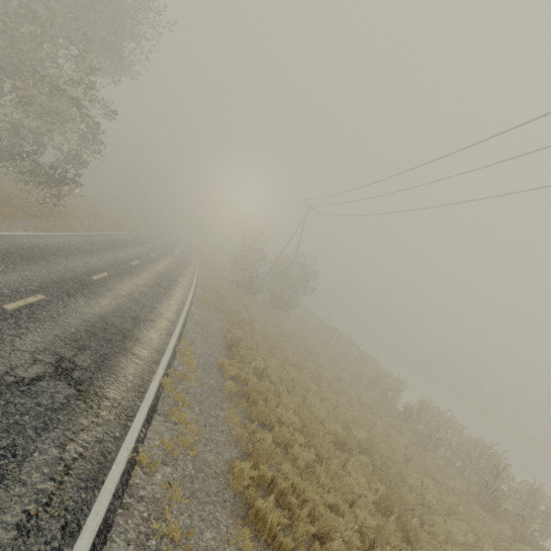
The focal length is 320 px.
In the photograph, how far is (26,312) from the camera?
7141 mm

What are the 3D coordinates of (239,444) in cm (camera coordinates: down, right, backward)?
(388, -83, -739)

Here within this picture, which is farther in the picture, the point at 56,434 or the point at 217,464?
the point at 217,464

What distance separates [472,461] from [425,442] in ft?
6.13

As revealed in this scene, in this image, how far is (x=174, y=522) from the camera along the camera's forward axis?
448cm

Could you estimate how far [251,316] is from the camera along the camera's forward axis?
2159cm

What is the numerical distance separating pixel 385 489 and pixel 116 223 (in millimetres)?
32443

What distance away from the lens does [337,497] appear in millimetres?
7390

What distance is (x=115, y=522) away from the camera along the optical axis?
13.6ft

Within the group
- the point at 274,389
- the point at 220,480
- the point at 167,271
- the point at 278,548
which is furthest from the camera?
the point at 167,271

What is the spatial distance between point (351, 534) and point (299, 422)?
159 inches

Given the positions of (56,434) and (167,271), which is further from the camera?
(167,271)

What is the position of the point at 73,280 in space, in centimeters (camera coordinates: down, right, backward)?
(16, -678, -1048)

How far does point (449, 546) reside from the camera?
7.48 metres

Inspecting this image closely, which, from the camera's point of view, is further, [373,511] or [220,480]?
[373,511]

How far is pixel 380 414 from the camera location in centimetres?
1644

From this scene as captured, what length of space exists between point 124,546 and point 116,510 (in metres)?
0.45

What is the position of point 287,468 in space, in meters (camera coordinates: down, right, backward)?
(4.05, 0.24, -6.80)

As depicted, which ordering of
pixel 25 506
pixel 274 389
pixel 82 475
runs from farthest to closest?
pixel 274 389 → pixel 82 475 → pixel 25 506
